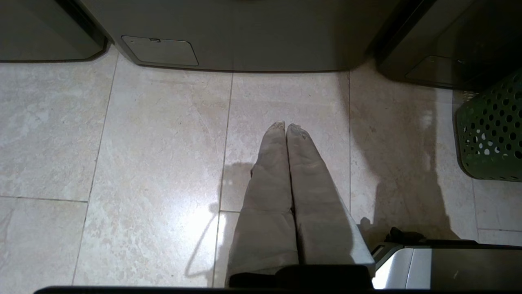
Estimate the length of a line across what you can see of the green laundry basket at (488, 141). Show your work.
Physical span ≈ 21.3 cm
Edges: (488, 88), (488, 179)
Span in pixels = 179 - 88 = 91 px
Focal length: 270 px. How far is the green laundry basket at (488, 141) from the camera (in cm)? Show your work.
Distance from the camera = focal length * physical span / span in pixels = 270 * 21.3 / 91 = 63.2 cm
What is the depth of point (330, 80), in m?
0.752
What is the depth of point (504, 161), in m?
0.564
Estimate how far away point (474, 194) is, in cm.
68.9
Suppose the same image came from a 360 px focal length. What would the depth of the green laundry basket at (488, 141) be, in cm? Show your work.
Distance from the camera = focal length * physical span / span in pixels = 360 * 21.3 / 91 = 84.3 cm
